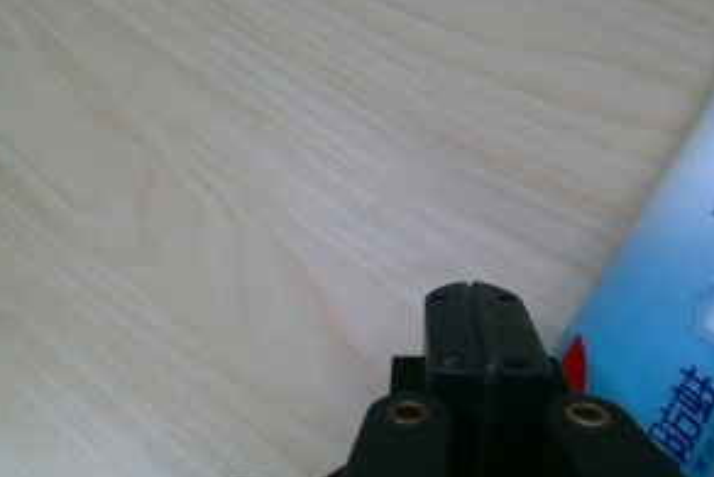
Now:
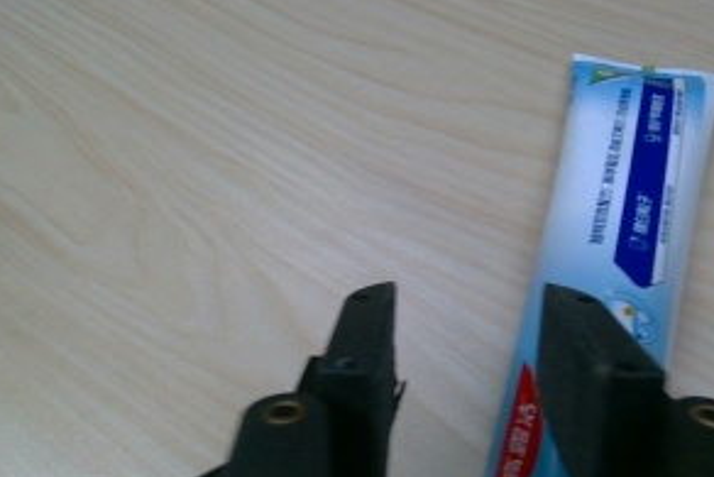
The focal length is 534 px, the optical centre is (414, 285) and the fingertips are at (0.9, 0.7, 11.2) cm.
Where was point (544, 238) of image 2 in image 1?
[643, 214]
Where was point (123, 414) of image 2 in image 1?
[118, 424]
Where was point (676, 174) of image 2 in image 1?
out of view
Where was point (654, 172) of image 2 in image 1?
out of view
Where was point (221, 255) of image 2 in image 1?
[243, 230]
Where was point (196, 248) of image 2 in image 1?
[214, 219]
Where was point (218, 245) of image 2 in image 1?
[241, 218]
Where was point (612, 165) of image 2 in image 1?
out of view
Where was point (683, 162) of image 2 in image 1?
out of view
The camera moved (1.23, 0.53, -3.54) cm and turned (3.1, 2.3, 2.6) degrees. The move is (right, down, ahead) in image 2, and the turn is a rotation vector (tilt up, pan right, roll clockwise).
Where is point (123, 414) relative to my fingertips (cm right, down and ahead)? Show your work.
Same point in image 1: (118, 424)
Lens distortion: small
Corrected for the turn = (118, 424) rotated by (-3.1, -2.3, -2.6) degrees = (92, 473)
Disparity in y = 473 - 414 = 59 px
Pixels from centre = 473 - 285 = 188 px
Depth = (focal length * move down - pixels from centre * move ahead) / disparity = (534 * 0.53 - 188 * (-3.54)) / 59 = (283.02 - (-665.52)) / 59 = 948.54 / 59 = 16.1 cm
Right of the camera = (x - centre x) * depth / focal length = (123 - 414) * 16.1 / 534 = -8.8 cm
Down from the camera = (y - centre y) * depth / focal length = (414 - 285) * 16.1 / 534 = 3.9 cm
From the fingertips = (right, down, depth) - fingertips = (-8.8, 3.9, 16.1) - (0.9, 0.7, 11.2) = (-9.7, 3.2, 4.9) cm
If I closed now, would that point be between the fingertips? no
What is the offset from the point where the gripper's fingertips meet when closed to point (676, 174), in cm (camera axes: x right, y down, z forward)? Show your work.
Same point in image 1: out of view, so can't triangulate
Depth by eye: about 16.7 cm
Right of the camera = (x - centre x) * depth / focal length = (676 - 414) * 16.7 / 534 = 8.2 cm
Down from the camera = (y - centre y) * depth / focal length = (174 - 285) * 16.7 / 534 = -3.5 cm
From the fingertips = (right, down, depth) - fingertips = (8.2, -3.5, 16.7) - (0.9, 0.7, 11.2) = (7.3, -4.2, 5.5) cm
If I closed now, would that point be between the fingertips? no
